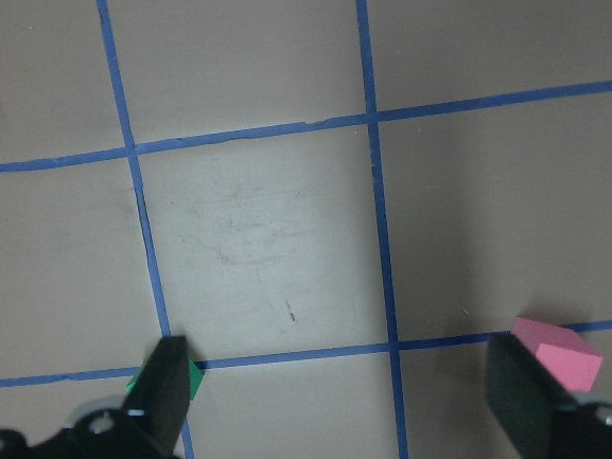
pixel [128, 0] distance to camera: 0.458 m.
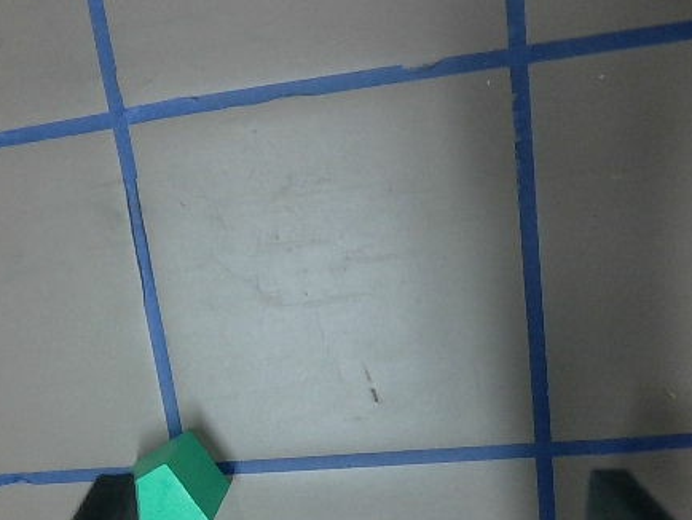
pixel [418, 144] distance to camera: 0.442 m.
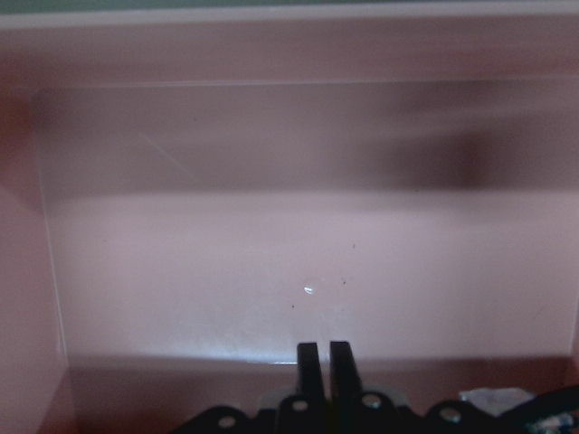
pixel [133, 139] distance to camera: 0.223 m.
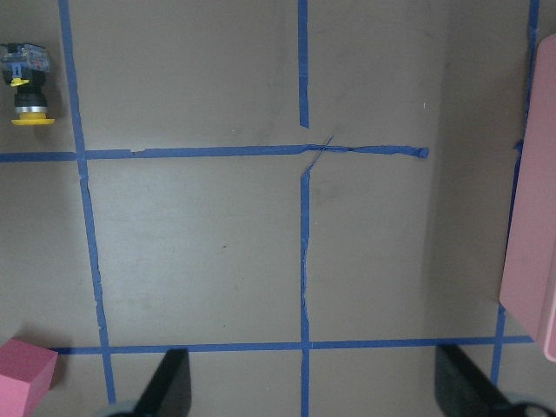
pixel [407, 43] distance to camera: 0.414 m.
